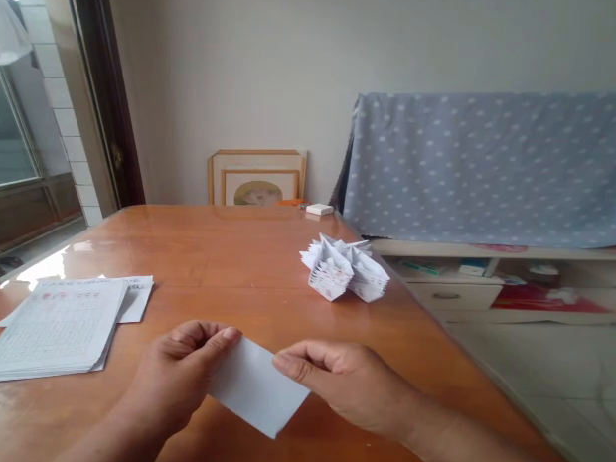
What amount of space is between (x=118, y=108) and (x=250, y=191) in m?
0.75

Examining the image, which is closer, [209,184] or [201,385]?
[201,385]

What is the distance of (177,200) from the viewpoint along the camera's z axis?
156.4 centimetres

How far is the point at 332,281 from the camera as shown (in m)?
0.54

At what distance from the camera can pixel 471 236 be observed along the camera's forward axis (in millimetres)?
1776

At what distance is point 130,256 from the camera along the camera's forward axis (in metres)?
0.70

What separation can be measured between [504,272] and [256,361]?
76.63 inches

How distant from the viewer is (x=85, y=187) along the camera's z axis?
1.33 m

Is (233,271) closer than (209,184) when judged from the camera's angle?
Yes

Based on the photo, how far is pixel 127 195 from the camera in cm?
134.3

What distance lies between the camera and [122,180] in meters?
1.29

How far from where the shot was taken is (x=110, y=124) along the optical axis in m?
1.17

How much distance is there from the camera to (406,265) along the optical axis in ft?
5.59

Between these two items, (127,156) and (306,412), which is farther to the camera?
(127,156)

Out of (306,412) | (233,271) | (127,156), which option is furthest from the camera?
(127,156)

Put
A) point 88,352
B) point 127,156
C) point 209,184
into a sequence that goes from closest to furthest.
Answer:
point 88,352, point 127,156, point 209,184

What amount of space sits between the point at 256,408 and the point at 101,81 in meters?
1.45

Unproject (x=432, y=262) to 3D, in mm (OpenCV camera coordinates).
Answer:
(587, 216, 1733)

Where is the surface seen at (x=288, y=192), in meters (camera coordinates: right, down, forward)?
(-0.119, -0.261, 1.673)

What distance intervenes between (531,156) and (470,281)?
2.453 ft

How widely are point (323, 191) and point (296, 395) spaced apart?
4.791 ft

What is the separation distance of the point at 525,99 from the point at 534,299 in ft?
4.21

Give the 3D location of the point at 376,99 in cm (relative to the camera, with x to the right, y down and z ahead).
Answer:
(23.1, -64.3, 132.1)
